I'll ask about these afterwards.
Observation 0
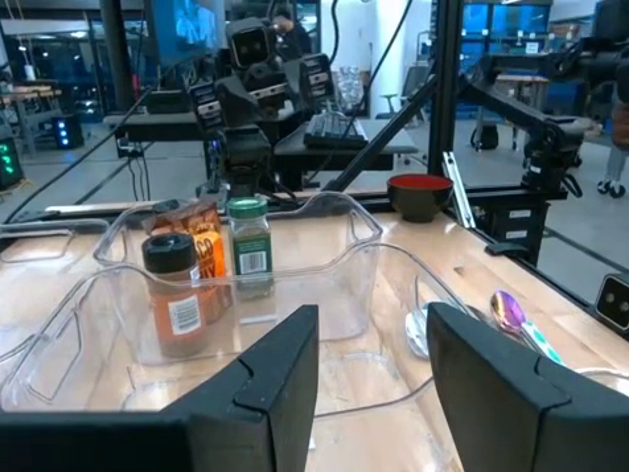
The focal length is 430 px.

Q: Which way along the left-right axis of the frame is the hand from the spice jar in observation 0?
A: right
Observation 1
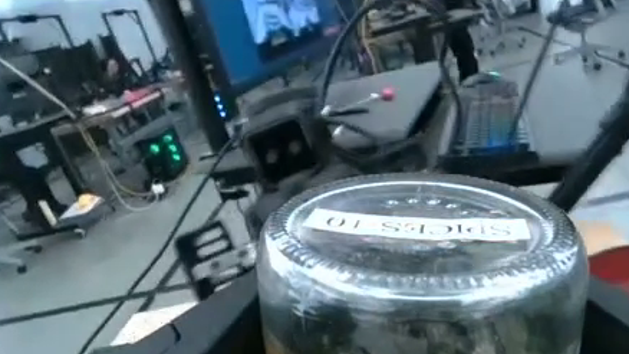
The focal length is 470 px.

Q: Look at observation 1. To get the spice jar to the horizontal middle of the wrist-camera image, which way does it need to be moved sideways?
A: left
